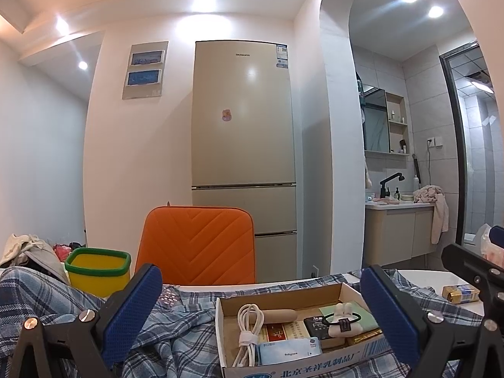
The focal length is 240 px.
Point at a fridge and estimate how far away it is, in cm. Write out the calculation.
Position in the image: (242, 107)
Opposite edges: (192, 162), (294, 160)
Apparent size = √((294 − 192)² + (162 − 160)²) = 102 px
Physical size ≈ 51.7 cm
Depth = focal length × physical size / apparent size = 240 × 51.7 / 102 = 121.6 cm
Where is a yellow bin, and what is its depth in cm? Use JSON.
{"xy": [101, 272], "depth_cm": 34.4}
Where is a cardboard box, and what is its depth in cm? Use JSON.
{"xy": [306, 302], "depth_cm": 40.8}
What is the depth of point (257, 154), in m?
1.167
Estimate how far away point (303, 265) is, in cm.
178.1
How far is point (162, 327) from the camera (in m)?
0.291
